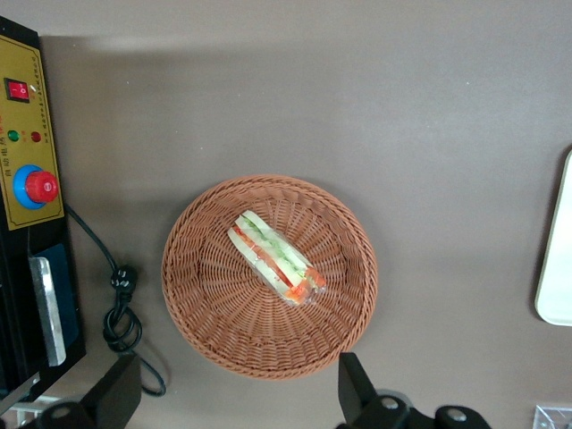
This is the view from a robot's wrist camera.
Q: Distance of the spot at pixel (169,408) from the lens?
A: It's about 58.0 centimetres away.
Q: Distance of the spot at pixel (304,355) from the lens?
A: It's about 50.0 centimetres away.
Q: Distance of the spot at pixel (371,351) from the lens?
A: It's about 53.4 centimetres away.
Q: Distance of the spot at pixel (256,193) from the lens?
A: It's about 47.4 centimetres away.
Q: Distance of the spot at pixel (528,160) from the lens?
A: It's about 46.8 centimetres away.
